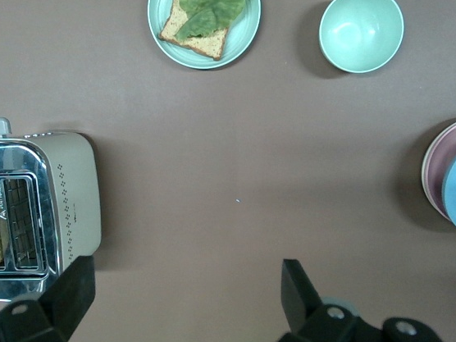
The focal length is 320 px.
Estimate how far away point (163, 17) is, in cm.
56.6
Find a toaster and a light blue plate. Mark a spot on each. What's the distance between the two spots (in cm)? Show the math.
Toaster: at (38, 175), depth: about 44.9 cm
Light blue plate: at (243, 29), depth: about 56.4 cm
Difference in the image plane: about 39.3 cm
Depth difference = 56.4 - 44.9 = 11.5 cm
Distance = sqrt(difference in the image plane^2 + depth difference^2) = sqrt(39.3^2 + 11.5^2) = 40.9 cm
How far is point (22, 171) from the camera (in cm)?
45.0
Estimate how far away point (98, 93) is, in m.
0.605
